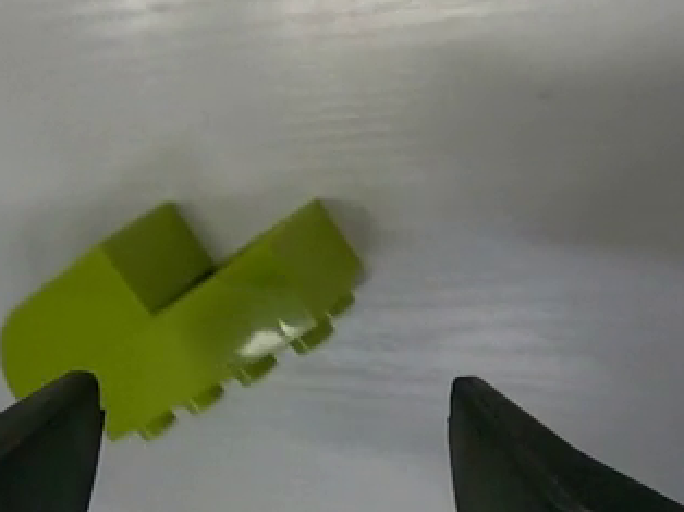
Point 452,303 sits 189 mm from the camera.
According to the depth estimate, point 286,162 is 190 mm from the camera.
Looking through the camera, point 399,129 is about 179 mm away.
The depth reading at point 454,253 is 185 mm.
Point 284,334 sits 169 mm from the camera.
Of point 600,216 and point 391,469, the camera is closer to point 600,216.
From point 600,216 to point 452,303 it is 37 mm.
